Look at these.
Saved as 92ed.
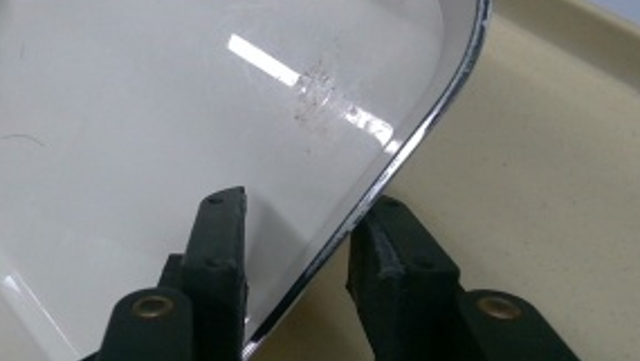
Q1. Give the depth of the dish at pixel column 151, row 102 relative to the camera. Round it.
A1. The dish at pixel column 151, row 102 sits 5 inches from the camera.

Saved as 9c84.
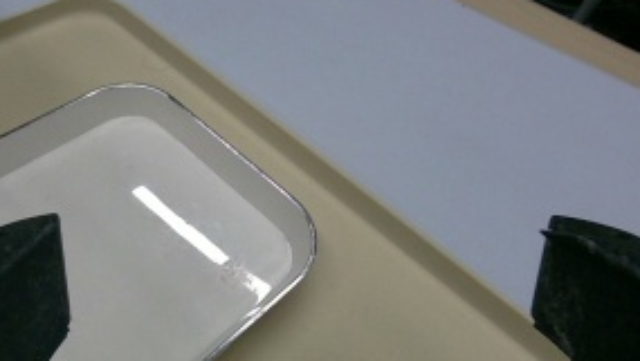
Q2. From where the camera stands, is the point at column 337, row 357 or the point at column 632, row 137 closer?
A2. Looking at the point at column 337, row 357 and the point at column 632, row 137, what sits nearer the lens is the point at column 337, row 357.

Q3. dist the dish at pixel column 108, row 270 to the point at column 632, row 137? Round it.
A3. Taking depth into account, the dish at pixel column 108, row 270 and the point at column 632, row 137 are 13 inches apart.

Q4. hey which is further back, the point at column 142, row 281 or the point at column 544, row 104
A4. Comparing how far the point at column 142, row 281 and the point at column 544, row 104 are from the camera, the farther is the point at column 544, row 104.

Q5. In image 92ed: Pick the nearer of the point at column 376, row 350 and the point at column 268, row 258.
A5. Depth-wise, of the point at column 376, row 350 and the point at column 268, row 258, the nearer is the point at column 376, row 350.

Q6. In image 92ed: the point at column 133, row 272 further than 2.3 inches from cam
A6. Yes

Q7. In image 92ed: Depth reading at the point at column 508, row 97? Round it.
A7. From where the picture was taken, the point at column 508, row 97 is about 6 inches away.

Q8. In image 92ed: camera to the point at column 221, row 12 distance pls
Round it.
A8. From where the picture was taken, the point at column 221, row 12 is about 5 inches away.

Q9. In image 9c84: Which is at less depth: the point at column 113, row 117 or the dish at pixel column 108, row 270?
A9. Comparing the point at column 113, row 117 and the dish at pixel column 108, row 270, the smaller distance from the camera belongs to the dish at pixel column 108, row 270.

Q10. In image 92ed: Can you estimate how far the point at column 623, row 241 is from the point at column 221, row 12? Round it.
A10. The point at column 221, row 12 and the point at column 623, row 241 are 5 inches apart.

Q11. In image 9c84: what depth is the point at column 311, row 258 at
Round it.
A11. The range from the camera to the point at column 311, row 258 is 8 inches.

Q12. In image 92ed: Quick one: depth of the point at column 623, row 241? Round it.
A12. The depth of the point at column 623, row 241 is 5 inches.

